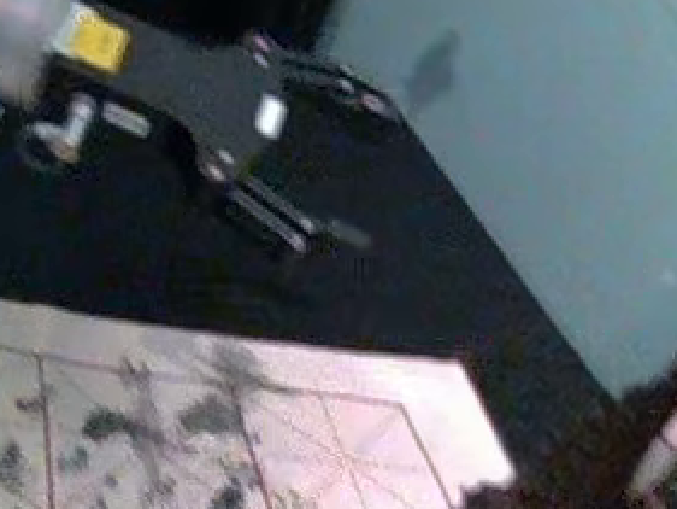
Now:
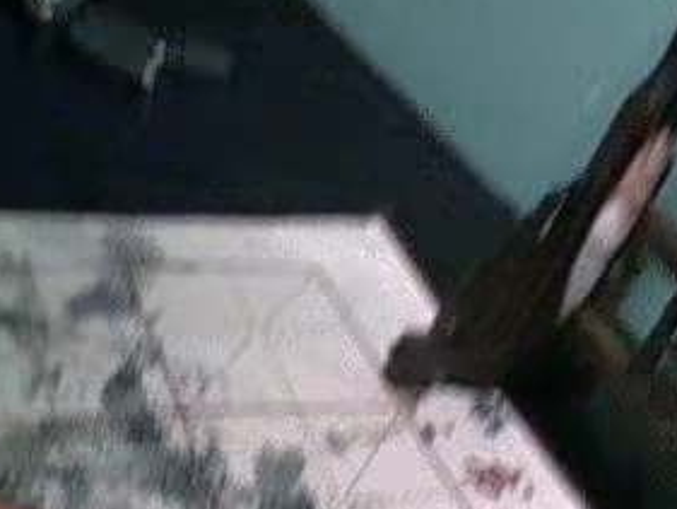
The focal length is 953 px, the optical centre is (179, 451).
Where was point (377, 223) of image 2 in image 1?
[455, 368]
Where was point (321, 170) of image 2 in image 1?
[409, 306]
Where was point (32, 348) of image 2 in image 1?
[149, 459]
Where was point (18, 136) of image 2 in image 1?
[140, 244]
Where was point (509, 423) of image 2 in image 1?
out of view
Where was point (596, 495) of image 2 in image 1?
out of view
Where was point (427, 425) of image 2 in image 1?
out of view
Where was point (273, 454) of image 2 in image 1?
out of view
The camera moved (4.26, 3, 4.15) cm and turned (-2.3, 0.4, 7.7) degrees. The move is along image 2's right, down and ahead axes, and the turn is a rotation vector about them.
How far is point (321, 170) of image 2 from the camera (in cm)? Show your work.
In image 1: (409, 306)
Lens distortion: small
With the camera's turn undone = (409, 306) rotated by (2.3, -0.4, -7.7) degrees = (380, 238)
Shift in y = 238 - 170 = 68 px
Pixels from centre = 238 - 451 = -213 px
Depth = (focal length × move down - pixels from centre × move ahead) / shift = (953 × 3 - (-213) × 4.15) / 68 = (2859 - (-883.95)) / 68 = 3742.95 / 68 = 55.0 cm
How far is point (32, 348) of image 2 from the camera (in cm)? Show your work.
In image 1: (149, 459)
Lens distortion: small
With the camera's turn undone = (149, 459) rotated by (2.3, -0.4, -7.7) degrees = (141, 425)
Shift in x = 141 - 32 = 109 px
Pixels from centre = 141 - 179 = -38 px
Depth = (focal length × move right - pixels from centre × move ahead) / shift = (953 × 4.26 - (-38) × 4.15) / 109 = (4059.78 - (-157.7)) / 109 = 4217.48 / 109 = 38.7 cm
